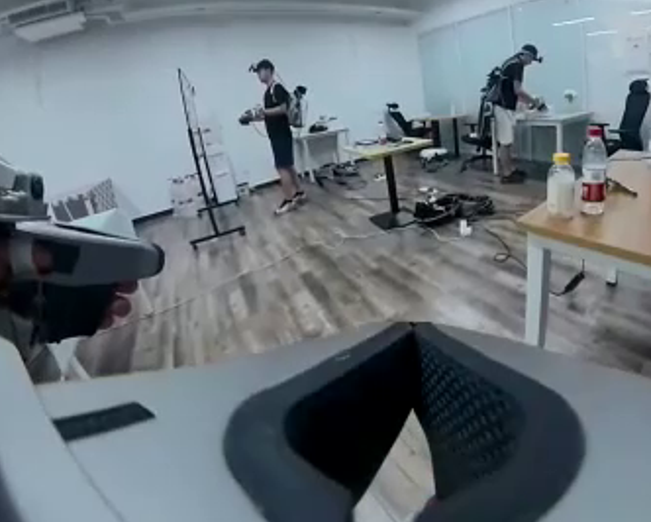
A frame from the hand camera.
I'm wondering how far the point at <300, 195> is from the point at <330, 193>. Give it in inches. My estimate is 16.7in.
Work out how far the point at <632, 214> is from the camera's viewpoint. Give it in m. Somewhere near 0.492m.
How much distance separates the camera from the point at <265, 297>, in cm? It's roughly 214.5cm from the lens.
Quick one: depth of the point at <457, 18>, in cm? 349.1cm, roughly.
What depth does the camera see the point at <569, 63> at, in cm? Roughly 226.1cm from the viewpoint.
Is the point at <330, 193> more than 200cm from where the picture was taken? Yes.
